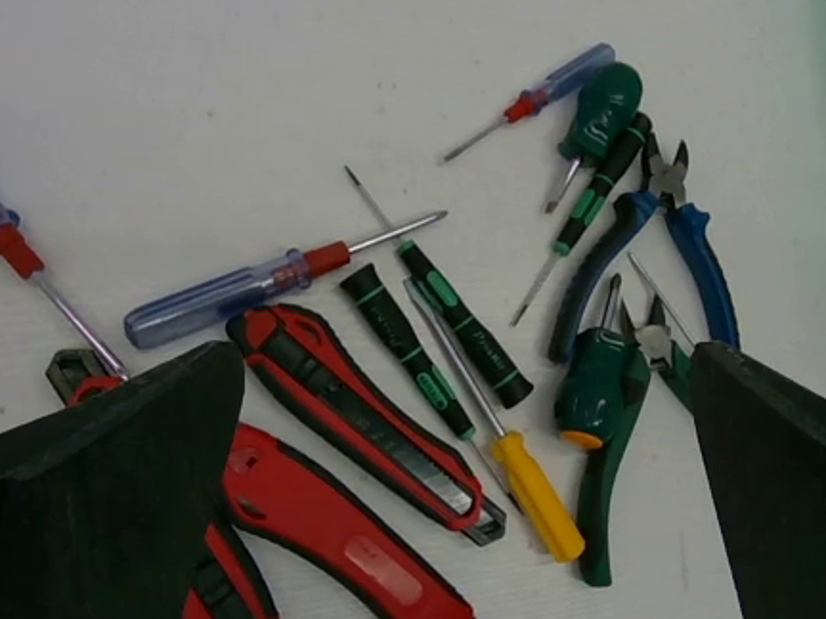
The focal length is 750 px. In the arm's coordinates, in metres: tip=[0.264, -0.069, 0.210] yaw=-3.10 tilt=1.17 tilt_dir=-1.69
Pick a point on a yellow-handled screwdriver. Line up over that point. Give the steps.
Yellow-handled screwdriver: pixel (540, 495)
Where the gripper would land: (320, 419)
Gap right in the picture ≈ 0.108 m
Gap up in the picture ≈ -0.034 m
Picture right, in the arm's axes = (cos(yaw), sin(yaw)) = (cos(-3.10), sin(-3.10)) = (-0.999, -0.042)
Picture up, in the arm's axes = (-sin(yaw), cos(yaw)) = (0.042, -0.999)
Move = gap right * picture right + gap up * picture up = 0.108 * (-0.999, -0.042) + (-0.034) * (0.042, -0.999) = (-0.109, 0.029) m
New position = tip + move = (0.264, -0.069) + (-0.109, 0.029) = (0.155, -0.040) m
Distance to move = sqrt((-0.109)^2 + 0.029^2) = 0.113 m
Already lined up (within 0.02 m)? 0.113 >= 0.02, so no
